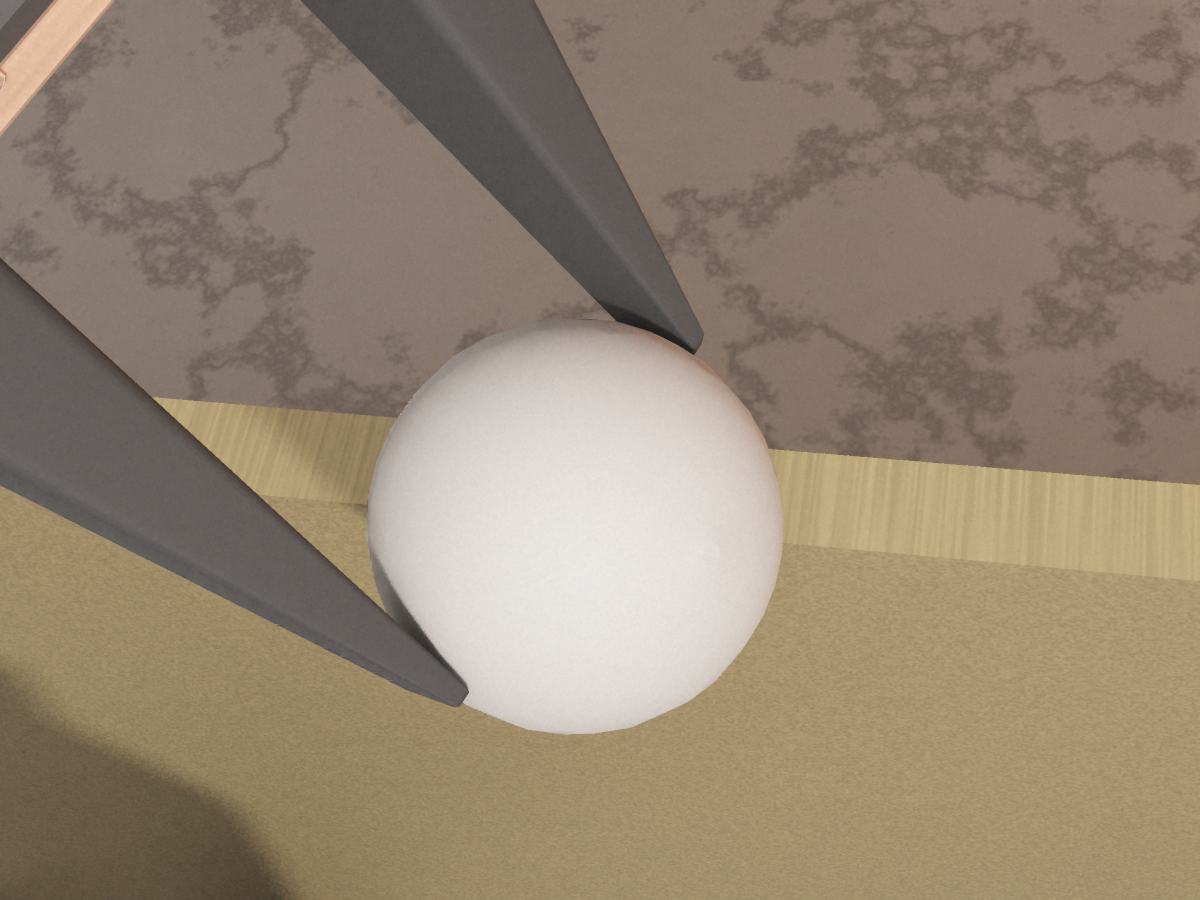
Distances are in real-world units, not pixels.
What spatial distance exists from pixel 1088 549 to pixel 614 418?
0.355 feet

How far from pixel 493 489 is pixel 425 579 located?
1.8 cm

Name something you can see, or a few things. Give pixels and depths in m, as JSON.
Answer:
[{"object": "ball", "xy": [576, 524], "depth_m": 0.292}]

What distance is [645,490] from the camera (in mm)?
294

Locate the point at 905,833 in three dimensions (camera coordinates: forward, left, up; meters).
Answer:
(0.468, -0.071, -0.089)

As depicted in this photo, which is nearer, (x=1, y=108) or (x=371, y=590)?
(x=1, y=108)

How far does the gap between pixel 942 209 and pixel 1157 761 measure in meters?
1.27

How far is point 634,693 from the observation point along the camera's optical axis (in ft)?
1.00

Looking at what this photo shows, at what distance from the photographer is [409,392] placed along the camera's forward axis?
1603 millimetres

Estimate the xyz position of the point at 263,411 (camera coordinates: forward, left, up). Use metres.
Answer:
(0.395, 0.066, 0.008)

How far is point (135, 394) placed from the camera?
0.853 feet

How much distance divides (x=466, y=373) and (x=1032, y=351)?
4.291 feet

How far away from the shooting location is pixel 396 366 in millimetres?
1619

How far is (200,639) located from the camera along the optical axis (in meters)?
0.44

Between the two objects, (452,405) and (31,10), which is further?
(452,405)

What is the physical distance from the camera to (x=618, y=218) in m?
0.31

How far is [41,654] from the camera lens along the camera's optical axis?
46.4 centimetres

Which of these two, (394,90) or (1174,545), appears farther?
(1174,545)
